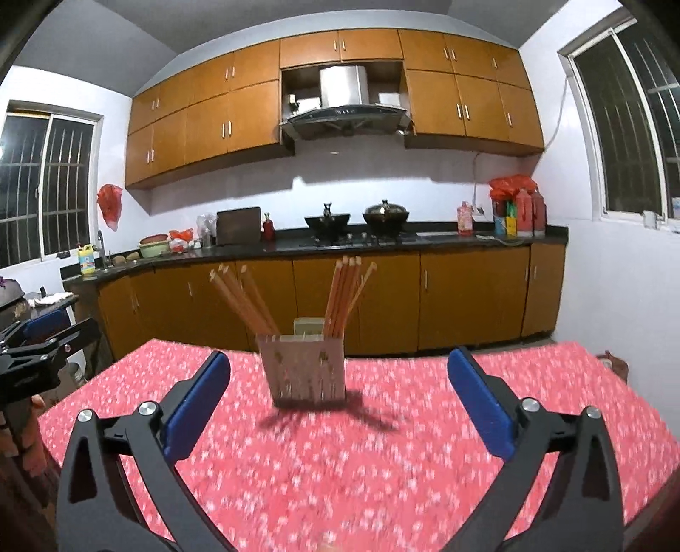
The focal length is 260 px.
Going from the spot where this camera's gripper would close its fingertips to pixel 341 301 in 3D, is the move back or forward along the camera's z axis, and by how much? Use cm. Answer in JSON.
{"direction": "forward", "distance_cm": 20.7}

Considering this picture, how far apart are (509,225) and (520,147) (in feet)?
2.154

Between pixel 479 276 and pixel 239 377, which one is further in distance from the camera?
pixel 479 276

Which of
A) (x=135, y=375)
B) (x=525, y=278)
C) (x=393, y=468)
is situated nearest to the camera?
(x=393, y=468)

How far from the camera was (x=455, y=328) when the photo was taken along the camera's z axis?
158.4cm

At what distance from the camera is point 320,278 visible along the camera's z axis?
157.4 cm

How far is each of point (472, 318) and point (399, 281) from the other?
57.7cm

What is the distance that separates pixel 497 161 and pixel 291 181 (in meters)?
1.784

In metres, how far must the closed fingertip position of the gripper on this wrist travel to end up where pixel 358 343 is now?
1.587

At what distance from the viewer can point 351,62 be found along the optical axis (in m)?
1.441

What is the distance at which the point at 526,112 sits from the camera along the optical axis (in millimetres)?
1363

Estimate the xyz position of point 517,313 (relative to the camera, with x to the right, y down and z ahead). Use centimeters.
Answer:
(124.1, 26.4, 151.8)

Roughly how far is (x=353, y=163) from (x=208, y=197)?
1.323 m

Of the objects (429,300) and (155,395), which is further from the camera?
(429,300)

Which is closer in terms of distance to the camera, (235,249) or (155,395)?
(155,395)

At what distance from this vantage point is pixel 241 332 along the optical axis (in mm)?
1705

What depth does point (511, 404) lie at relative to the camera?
0.213ft

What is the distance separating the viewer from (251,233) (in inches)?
81.57

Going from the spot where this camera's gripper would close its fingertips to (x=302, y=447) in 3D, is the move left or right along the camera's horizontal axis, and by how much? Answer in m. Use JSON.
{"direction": "left", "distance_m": 0.055}

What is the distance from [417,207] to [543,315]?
1.314m

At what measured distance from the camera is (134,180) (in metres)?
1.742

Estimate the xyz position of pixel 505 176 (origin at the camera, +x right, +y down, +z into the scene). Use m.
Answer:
(1.454, -0.871, 1.842)

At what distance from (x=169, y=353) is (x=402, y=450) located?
616mm

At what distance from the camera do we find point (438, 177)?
1.914 metres

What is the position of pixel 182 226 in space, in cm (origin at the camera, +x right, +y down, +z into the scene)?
(-151.9, -47.2, 217.1)

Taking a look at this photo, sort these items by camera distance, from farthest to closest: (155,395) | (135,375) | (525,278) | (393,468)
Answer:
(525,278) > (135,375) > (155,395) > (393,468)

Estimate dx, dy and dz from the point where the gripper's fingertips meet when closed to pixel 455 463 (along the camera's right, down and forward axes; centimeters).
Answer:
(15.5, 21.6, 13.1)
